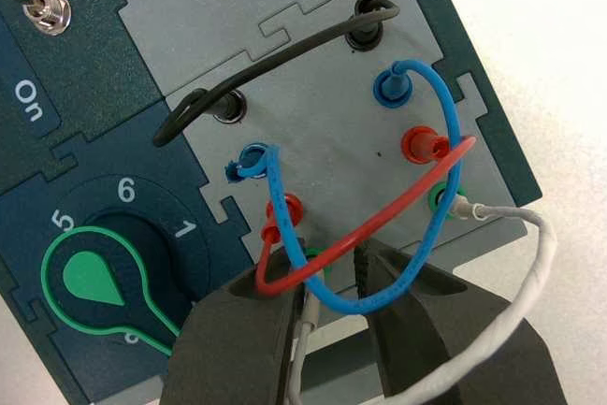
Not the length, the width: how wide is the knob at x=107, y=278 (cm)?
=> 5.2 cm
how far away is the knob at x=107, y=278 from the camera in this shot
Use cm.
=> 14.4 cm
